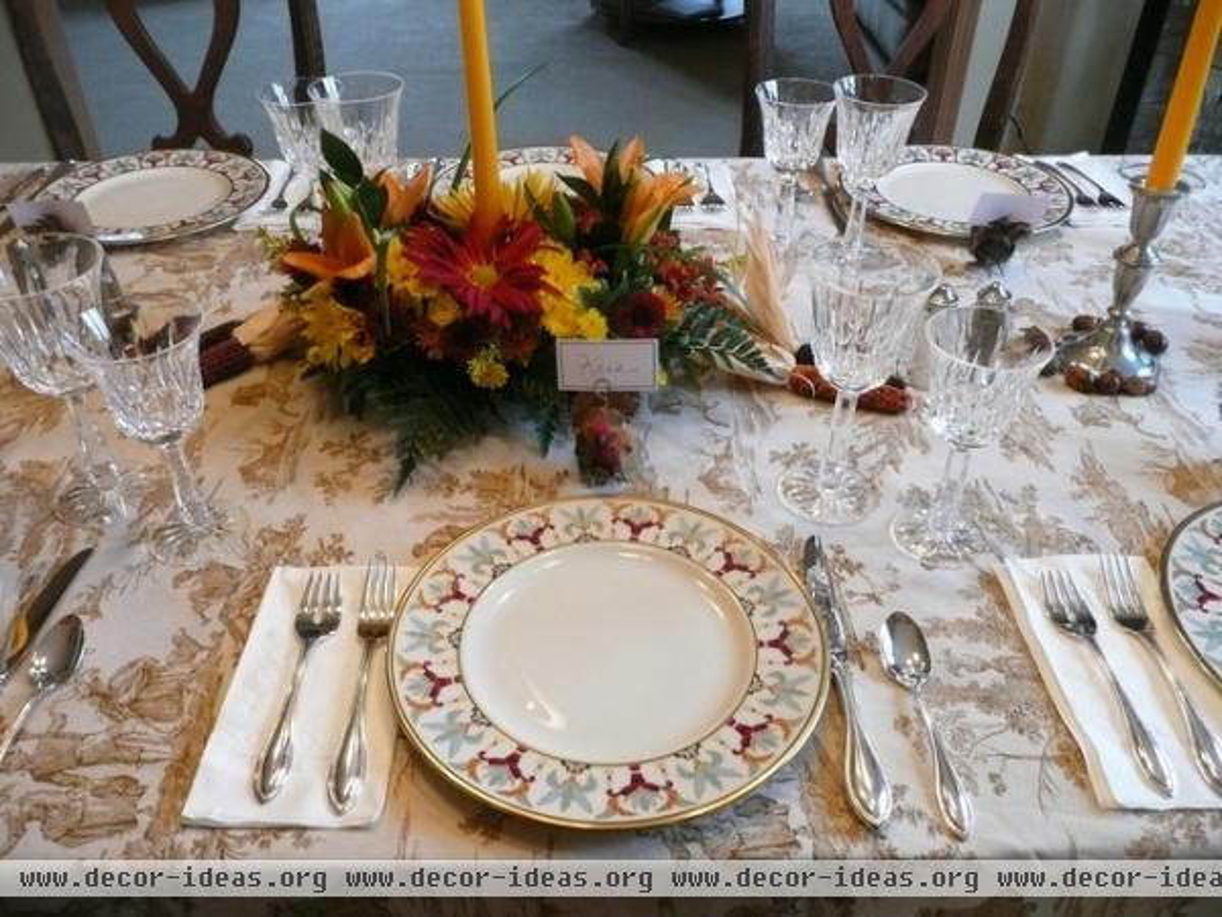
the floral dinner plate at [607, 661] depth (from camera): 85.9cm
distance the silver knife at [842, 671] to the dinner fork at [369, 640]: 29.6cm
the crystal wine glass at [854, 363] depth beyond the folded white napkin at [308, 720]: 14.4cm
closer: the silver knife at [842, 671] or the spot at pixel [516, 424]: the silver knife at [842, 671]
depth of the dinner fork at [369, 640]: 87.2cm
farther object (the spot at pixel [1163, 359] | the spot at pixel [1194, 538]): the spot at pixel [1163, 359]
